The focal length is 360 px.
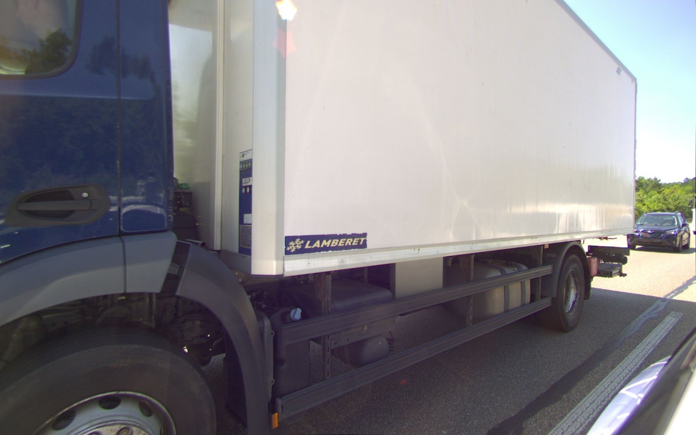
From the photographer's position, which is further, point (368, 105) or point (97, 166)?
point (368, 105)

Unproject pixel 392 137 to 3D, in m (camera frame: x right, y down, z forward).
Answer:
(0.33, -0.49, 2.39)

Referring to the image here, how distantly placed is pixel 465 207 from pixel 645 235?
1742cm

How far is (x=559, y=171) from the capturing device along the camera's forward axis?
4.21 metres

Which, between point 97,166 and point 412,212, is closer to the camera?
point 97,166

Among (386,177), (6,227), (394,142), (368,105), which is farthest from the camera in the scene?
(394,142)

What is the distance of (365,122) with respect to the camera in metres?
2.05

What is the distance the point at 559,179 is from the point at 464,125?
203 centimetres

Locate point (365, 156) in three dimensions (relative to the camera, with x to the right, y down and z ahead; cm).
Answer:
(13, -31, 208)

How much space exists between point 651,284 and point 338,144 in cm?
916

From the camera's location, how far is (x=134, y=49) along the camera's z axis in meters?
1.51

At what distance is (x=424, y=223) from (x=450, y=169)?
0.51 metres

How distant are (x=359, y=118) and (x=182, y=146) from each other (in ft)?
3.32

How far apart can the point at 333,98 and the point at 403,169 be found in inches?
31.3

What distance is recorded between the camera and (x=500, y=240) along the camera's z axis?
323 centimetres

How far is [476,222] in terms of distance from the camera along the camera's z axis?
9.95 ft

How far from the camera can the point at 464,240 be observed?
9.48ft

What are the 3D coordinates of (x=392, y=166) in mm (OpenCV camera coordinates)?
(311, -287, 2279)

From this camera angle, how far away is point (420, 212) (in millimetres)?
2583

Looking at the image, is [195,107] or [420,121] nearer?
[195,107]

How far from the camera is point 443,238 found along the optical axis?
8.94 ft

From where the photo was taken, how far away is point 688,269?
1017 centimetres

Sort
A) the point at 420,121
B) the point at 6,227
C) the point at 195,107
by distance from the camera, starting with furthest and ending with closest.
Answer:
the point at 420,121 → the point at 195,107 → the point at 6,227
